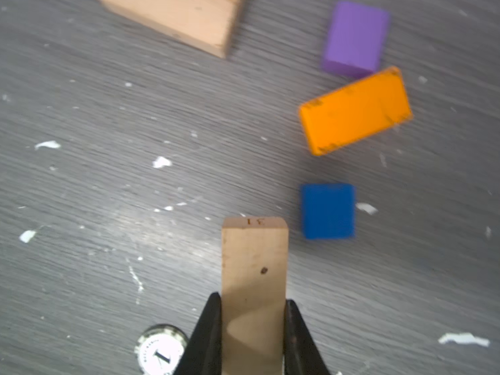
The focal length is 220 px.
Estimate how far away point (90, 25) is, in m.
0.138
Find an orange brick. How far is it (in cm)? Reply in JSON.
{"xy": [366, 107], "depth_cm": 12.7}
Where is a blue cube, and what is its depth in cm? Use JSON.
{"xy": [328, 200], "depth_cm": 13.2}
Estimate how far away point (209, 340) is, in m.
0.066
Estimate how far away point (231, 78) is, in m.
0.140
